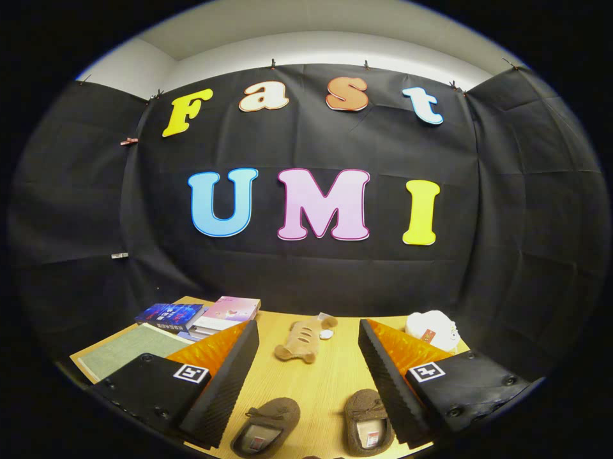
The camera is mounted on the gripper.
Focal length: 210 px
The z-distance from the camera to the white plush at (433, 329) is 40 cm.
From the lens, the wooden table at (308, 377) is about 39 cm away.
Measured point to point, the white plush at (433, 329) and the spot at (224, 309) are 62 cm apart.
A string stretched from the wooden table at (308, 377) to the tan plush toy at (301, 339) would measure 13 cm.
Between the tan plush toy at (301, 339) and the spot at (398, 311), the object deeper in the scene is the spot at (398, 311).
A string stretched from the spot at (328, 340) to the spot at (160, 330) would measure 48 cm.
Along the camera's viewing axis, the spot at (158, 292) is 92 cm out.
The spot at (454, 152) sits 73 cm from the camera.
